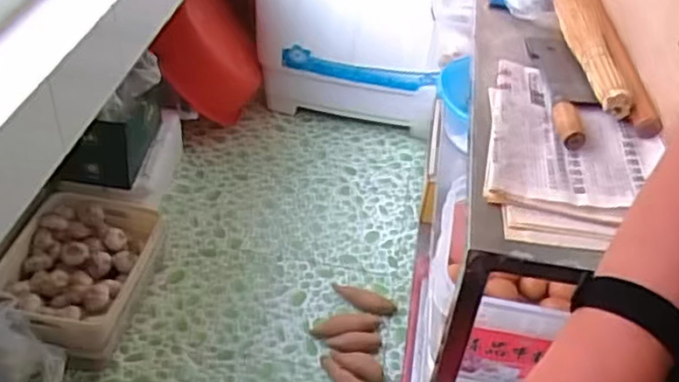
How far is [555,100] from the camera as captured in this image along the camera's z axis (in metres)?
0.802

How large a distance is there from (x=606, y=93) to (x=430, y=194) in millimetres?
895

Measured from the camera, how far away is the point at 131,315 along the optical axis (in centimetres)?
148.6

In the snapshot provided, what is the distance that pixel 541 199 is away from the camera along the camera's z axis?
2.241ft

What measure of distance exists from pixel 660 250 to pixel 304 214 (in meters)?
1.414

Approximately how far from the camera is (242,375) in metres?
1.421

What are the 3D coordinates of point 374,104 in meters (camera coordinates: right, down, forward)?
(0.102, -0.250, 1.950)

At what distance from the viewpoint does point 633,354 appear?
368mm

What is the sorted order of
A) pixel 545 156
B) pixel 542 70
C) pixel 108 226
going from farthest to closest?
pixel 108 226, pixel 542 70, pixel 545 156

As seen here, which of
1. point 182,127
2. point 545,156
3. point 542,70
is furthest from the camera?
point 182,127

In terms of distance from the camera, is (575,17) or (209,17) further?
(209,17)

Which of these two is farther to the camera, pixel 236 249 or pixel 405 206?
pixel 405 206

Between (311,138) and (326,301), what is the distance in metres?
0.554

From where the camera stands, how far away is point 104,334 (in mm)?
1363

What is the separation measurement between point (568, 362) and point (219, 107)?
5.115 ft

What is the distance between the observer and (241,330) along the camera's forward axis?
4.902 ft

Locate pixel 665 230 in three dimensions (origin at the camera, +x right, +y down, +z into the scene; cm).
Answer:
(18.3, 2.2, 37.8)

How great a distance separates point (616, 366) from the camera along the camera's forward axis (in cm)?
37.0

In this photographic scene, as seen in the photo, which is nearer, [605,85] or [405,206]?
[605,85]

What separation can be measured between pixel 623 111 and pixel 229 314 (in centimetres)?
100.9

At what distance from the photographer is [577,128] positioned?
747mm

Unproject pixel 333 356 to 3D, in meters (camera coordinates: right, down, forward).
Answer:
(-0.012, 0.350, 1.439)

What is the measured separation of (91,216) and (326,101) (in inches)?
29.95
